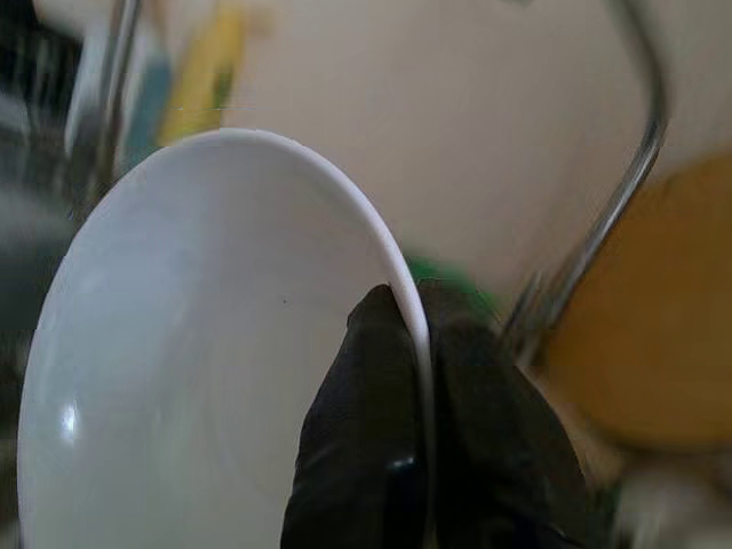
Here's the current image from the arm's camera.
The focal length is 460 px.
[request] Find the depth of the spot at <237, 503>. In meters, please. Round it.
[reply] It's about 0.14 meters away.
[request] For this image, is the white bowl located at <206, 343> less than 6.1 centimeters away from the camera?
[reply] No
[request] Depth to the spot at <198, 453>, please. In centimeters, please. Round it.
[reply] Roughly 15 centimeters.
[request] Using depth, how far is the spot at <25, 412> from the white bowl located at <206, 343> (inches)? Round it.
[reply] ~2 inches
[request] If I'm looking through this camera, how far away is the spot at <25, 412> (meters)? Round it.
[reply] 0.14 meters from the camera.
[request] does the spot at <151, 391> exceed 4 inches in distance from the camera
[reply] Yes
